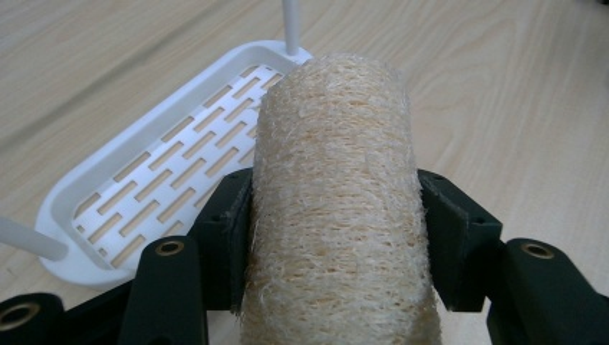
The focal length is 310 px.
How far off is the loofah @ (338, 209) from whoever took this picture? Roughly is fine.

59 mm

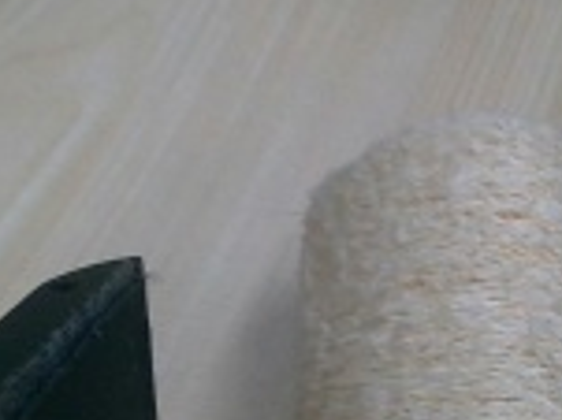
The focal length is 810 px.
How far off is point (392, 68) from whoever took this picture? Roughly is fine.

185 mm

